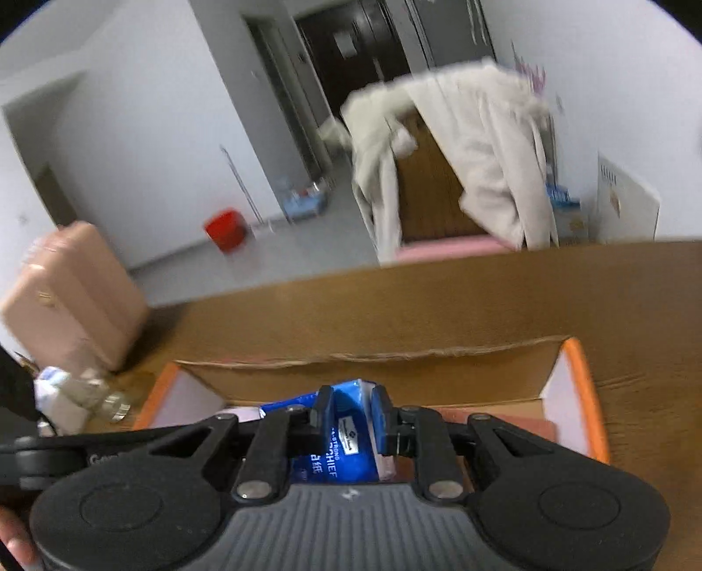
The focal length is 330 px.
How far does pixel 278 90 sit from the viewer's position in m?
2.679

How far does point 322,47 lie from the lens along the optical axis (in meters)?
3.140

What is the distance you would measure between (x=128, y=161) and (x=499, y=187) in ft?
10.622

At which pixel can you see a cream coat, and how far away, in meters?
[474,145], 0.682 meters

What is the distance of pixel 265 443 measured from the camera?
0.250ft

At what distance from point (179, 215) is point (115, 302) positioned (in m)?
2.821

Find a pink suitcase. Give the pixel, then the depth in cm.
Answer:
[74, 299], 35.4 cm

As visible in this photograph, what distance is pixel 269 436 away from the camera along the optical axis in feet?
0.265

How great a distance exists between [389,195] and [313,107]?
3476 mm

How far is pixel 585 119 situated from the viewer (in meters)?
0.863

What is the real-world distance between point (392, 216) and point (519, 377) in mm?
729

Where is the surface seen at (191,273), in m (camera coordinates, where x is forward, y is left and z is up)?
(2.652, 1.441, 0.394)

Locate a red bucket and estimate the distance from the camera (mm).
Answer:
[226, 228], 2615 mm

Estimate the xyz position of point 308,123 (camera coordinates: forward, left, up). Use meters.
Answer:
(3.335, 0.521, 2.278)

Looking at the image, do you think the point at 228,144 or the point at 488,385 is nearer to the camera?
the point at 488,385

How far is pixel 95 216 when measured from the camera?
2.823 metres

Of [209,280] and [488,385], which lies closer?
[488,385]

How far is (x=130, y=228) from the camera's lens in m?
2.910

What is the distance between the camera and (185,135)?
215.9 centimetres

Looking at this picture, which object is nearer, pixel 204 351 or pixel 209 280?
pixel 204 351
